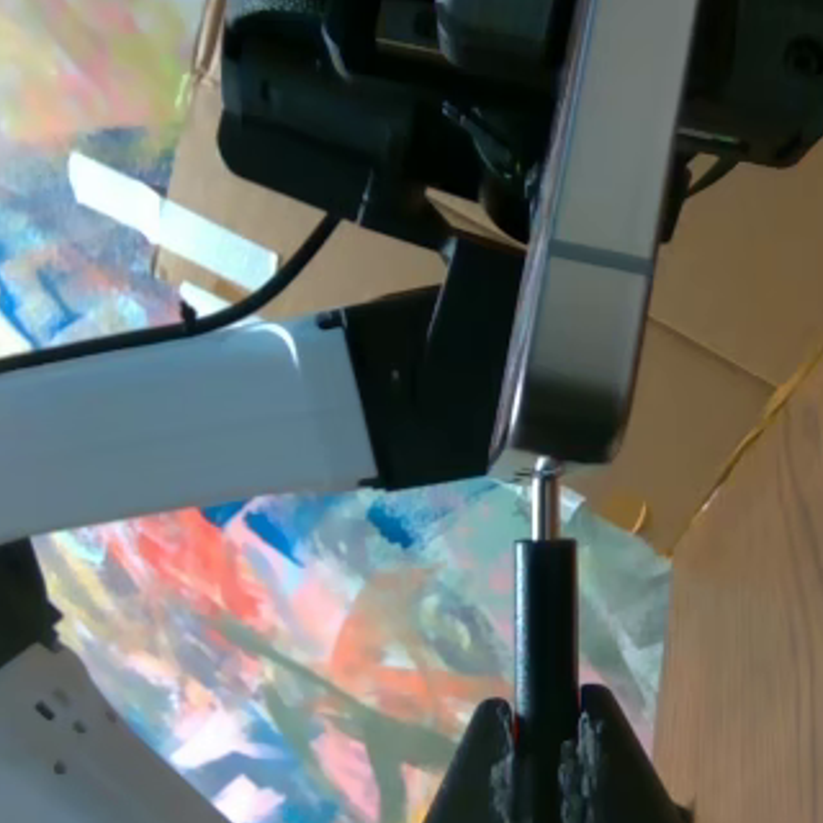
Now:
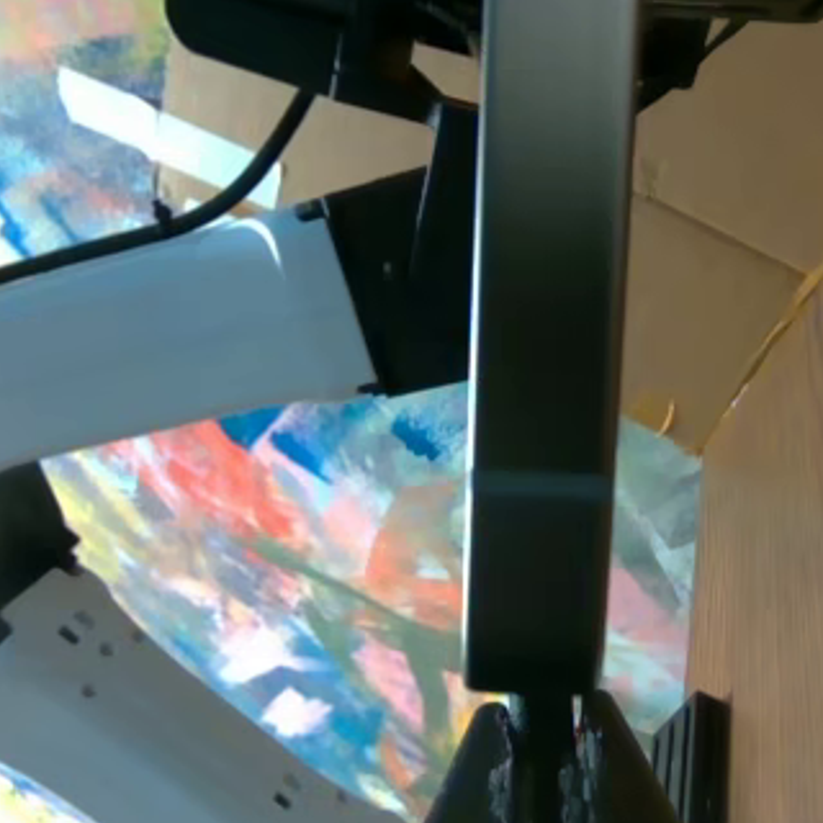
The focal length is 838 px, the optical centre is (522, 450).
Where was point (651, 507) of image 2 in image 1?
[620, 607]
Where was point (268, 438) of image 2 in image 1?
[242, 518]
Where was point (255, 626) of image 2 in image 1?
[212, 709]
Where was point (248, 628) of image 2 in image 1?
[204, 711]
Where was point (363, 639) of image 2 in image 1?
[323, 727]
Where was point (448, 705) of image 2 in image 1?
[405, 801]
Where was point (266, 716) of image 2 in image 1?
[217, 804]
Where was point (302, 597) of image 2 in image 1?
[263, 681]
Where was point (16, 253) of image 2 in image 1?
[8, 323]
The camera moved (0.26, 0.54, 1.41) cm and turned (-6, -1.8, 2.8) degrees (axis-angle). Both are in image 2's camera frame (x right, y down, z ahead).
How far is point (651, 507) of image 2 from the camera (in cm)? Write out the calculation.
In image 1: (620, 607)
Lens distortion: small
With the camera's turn undone = (620, 607) rotated by (6, 1.8, -2.8) degrees = (651, 513)
Disparity in y = 513 - 507 = 6 px, too small to triangulate
Estimated depth: about 90.7 cm
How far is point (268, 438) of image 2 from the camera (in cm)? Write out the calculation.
In image 1: (242, 518)
Lens distortion: small
With the camera's turn undone = (242, 518) rotated by (6, 1.8, -2.8) degrees = (273, 443)
Disparity in x = 273 - 268 = 5 px, too small to triangulate
Estimated depth: about 98.3 cm
